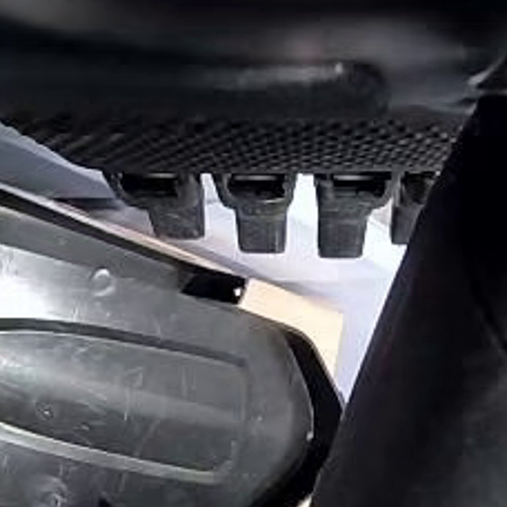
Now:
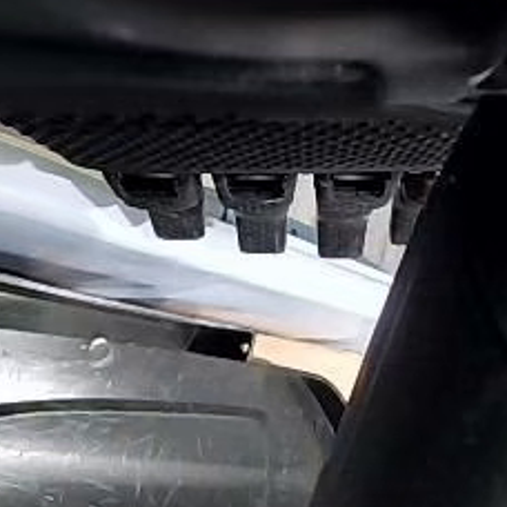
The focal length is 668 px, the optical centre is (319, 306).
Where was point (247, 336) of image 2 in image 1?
[240, 282]
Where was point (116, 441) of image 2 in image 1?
[109, 368]
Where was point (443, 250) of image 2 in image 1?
on the gripper
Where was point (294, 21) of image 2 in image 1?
on the gripper
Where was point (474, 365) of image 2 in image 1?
on the gripper
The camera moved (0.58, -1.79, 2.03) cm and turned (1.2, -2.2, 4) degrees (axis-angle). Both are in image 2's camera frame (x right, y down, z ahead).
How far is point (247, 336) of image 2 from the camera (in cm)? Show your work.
Same point in image 1: (240, 282)
Lens distortion: small
With the camera's turn undone = (240, 282) rotated by (-1.2, 2.2, -4) degrees = (265, 301)
Disparity in y = 301 − 336 = -35 px
Pixels from centre = 301 − 306 = -5 px
Depth = (focal length × move down − pixels from centre × move ahead) / disparity = (668 × (-1.79) − (-5) × 2.03) / (-35) = (-1195.72 − (-10.15)) / (-35) = -1185.57 / (-35) = 33.9 cm
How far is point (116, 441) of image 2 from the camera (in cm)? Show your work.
Same point in image 1: (109, 368)
Lens distortion: small
With the camera's turn undone = (109, 368) rotated by (-1.2, 2.2, -4) degrees = (142, 395)
Disparity in y = 395 − 441 = -46 px
Pixels from centre = 395 − 306 = 89 px
Depth = (focal length × move down − pixels from centre × move ahead) / disparity = (668 × (-1.79) − 89 × 2.03) / (-46) = (-1195.72 − 180.67) / (-46) = -1376.39 / (-46) = 29.9 cm
